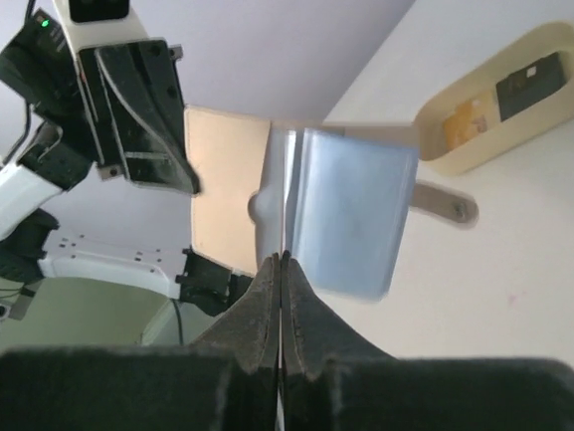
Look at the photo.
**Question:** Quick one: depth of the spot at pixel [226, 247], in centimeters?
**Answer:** 27.8 cm, roughly.

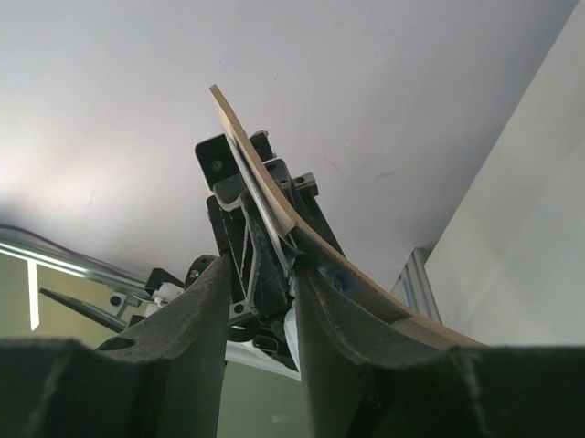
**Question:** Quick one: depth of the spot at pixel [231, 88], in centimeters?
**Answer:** 67.3 cm, roughly.

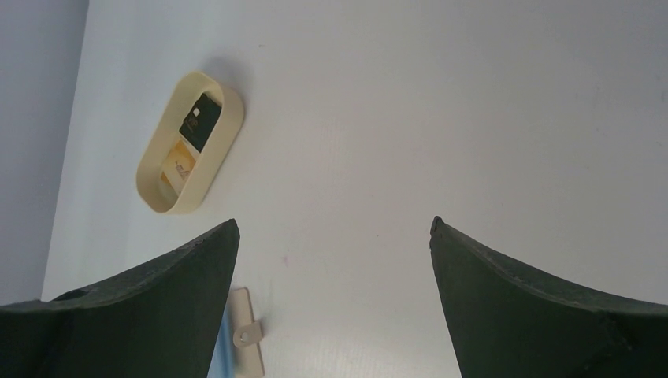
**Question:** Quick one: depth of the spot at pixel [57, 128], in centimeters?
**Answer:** 67.3 cm, roughly.

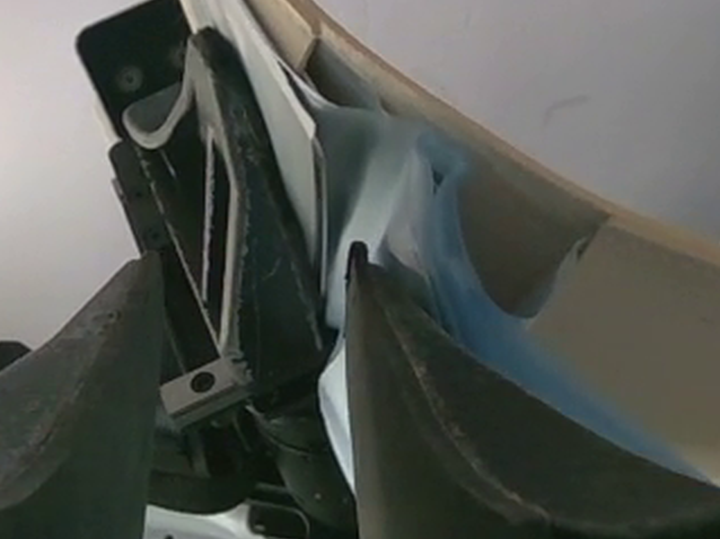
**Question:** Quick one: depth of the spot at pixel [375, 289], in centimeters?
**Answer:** 12.7 cm, roughly.

